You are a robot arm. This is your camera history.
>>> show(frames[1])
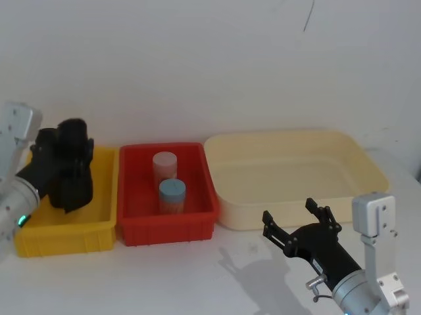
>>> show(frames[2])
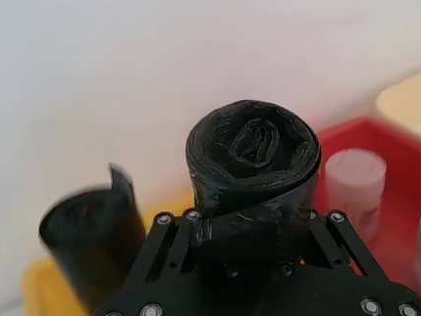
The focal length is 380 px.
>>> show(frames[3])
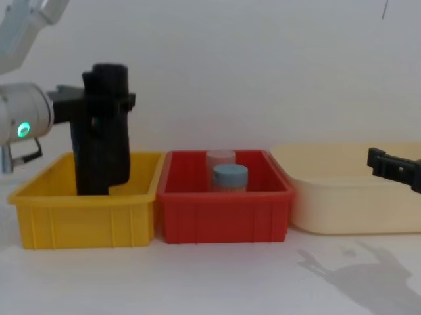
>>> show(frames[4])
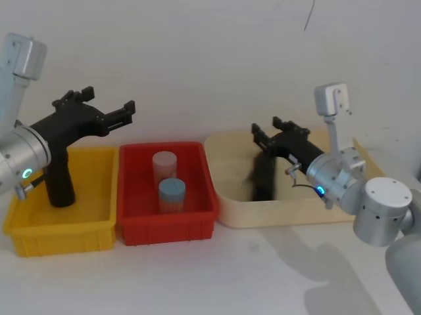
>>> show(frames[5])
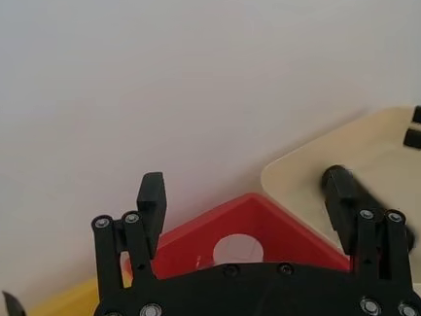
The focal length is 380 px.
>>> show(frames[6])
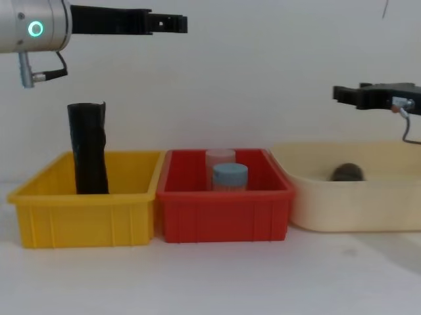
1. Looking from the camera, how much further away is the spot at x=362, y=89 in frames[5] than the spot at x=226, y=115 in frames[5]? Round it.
about 0.19 metres
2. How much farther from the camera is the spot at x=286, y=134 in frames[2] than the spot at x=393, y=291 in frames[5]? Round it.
0.02 metres
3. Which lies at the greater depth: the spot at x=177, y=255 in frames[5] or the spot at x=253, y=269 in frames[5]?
the spot at x=177, y=255 in frames[5]
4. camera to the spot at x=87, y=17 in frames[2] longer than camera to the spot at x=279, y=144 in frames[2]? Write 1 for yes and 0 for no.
1
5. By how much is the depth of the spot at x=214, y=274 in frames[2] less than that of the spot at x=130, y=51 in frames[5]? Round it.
0.23 metres
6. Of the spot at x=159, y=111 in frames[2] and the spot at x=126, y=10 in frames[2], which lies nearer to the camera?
the spot at x=126, y=10 in frames[2]
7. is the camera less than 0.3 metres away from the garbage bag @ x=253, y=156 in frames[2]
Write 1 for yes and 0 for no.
1
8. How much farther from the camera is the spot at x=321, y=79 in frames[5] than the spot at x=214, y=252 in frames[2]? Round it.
0.43 metres
